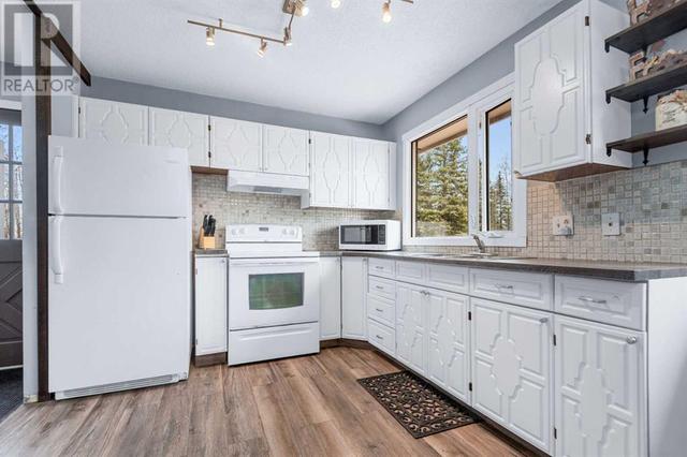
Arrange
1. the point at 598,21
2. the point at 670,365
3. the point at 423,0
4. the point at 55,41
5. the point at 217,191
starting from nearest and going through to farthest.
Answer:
1. the point at 670,365
2. the point at 598,21
3. the point at 423,0
4. the point at 55,41
5. the point at 217,191

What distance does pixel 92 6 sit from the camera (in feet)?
7.00

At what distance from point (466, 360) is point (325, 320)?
1.62 m

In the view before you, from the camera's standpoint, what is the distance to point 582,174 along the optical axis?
188 cm

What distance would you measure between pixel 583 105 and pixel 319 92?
7.73 ft

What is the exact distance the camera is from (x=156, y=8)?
214 cm

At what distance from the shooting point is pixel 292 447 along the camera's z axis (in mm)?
1710

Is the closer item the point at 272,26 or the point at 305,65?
the point at 272,26

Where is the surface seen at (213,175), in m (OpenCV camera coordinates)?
(-1.35, -0.55, 3.45)

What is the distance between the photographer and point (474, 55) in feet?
8.75

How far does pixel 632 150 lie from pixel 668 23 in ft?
1.86

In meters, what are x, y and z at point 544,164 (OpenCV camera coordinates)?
(1.12, -0.35, 1.84)

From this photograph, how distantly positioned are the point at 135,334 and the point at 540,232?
288 centimetres

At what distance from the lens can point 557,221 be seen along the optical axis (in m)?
2.04

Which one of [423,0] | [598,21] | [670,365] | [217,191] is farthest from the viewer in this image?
[217,191]

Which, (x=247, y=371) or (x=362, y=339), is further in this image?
(x=362, y=339)

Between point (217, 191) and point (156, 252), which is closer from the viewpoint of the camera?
point (156, 252)

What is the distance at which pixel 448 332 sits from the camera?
2.13m

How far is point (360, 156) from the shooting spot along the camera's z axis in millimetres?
3781

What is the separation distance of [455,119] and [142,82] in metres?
2.96

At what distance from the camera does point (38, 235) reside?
2244 mm

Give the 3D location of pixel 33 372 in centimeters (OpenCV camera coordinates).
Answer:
(-205, 96, 220)

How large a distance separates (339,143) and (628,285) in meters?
2.94
